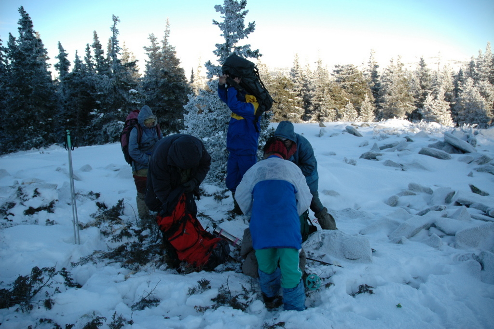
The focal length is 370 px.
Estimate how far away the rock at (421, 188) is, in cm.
540.0
